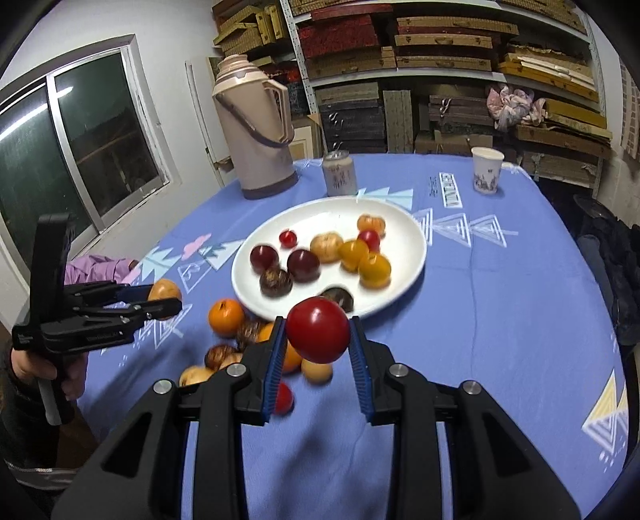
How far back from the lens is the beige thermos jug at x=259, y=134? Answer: 48.3 cm from the camera.
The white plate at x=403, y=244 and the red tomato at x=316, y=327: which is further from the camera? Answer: The white plate, by depth.
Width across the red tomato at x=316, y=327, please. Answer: Looks like 2.8 cm.
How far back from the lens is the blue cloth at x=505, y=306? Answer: It's roughly 21.3 cm from the lens.
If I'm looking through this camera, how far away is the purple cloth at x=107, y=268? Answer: The depth is 69.9 cm.
